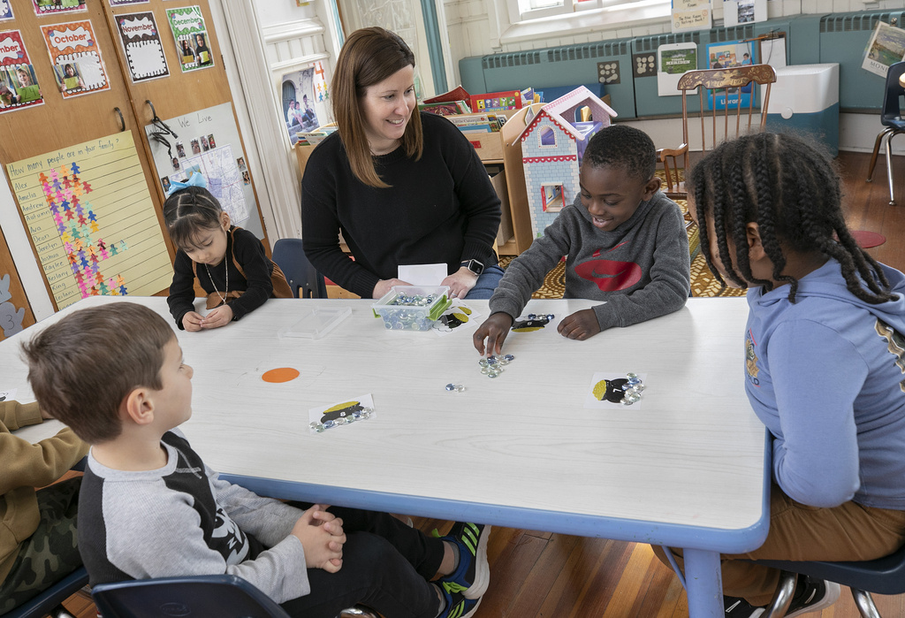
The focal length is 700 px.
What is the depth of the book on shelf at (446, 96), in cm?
390.2
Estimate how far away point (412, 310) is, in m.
1.644
